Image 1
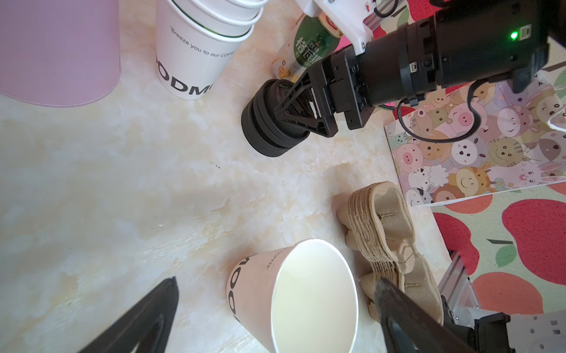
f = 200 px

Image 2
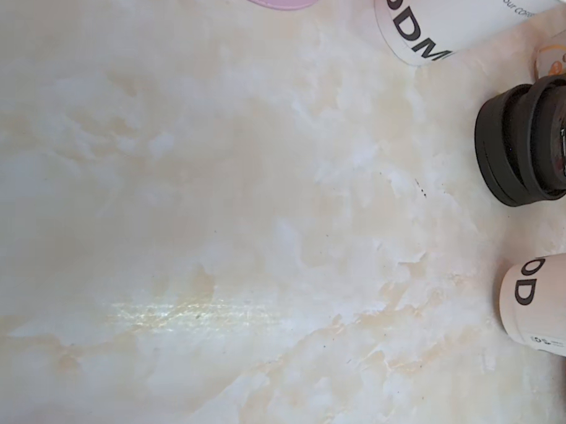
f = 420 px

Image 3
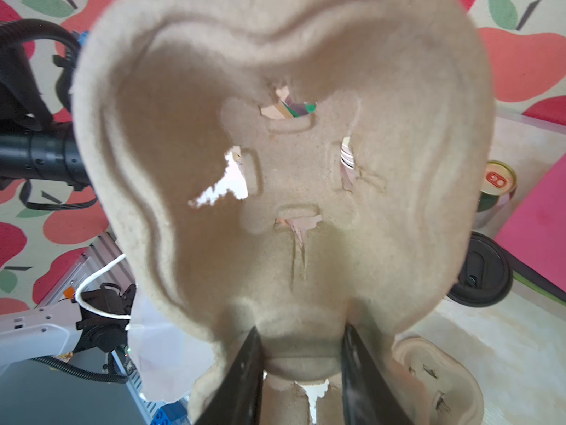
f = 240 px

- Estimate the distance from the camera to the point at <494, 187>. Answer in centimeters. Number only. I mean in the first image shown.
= 40.5
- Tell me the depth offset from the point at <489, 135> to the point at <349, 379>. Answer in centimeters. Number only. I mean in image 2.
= -6.6
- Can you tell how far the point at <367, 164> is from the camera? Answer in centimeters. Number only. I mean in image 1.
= 46.6
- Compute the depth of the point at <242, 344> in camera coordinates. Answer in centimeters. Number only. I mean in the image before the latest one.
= 21.1
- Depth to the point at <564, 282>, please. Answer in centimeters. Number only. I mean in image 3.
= 28.0
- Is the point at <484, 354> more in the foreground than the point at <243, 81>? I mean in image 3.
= No
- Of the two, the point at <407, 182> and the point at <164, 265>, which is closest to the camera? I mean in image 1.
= point at <164, 265>
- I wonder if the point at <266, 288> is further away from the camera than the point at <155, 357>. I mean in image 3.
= No
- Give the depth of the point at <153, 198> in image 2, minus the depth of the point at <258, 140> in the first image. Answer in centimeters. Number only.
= -7.2
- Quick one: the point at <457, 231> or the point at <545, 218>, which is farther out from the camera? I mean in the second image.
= point at <545, 218>
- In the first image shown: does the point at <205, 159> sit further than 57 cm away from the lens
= No
